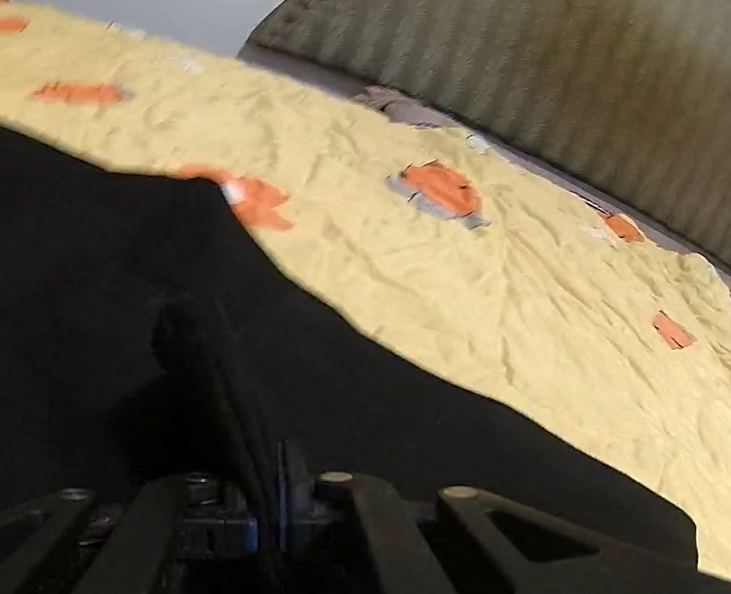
[request] Could you estimate how far the bed at pixel (511, 254) is from the camera? Give it in cm. Tell me briefly.
[reply] I'd say 45.0 cm.
[request] What is the distance between the pants at pixel (37, 300) and the bed at pixel (511, 254), measured point to point? Give it in cm. Tell me briefly.
[reply] That's roughly 36.0 cm.
[request] Which sits in front relative to the camera, the pants at pixel (37, 300) or the spot at (653, 190)? Tell me briefly.
[reply] The pants at pixel (37, 300) is in front.
[request] how far away is the spot at (404, 422) from the spot at (653, 190)
Give it in cm. Tell me briefly.
[reply] approx 151.9 cm
[request] the camera and the spot at (444, 86) more than 80 cm apart? Yes or no?
[reply] yes
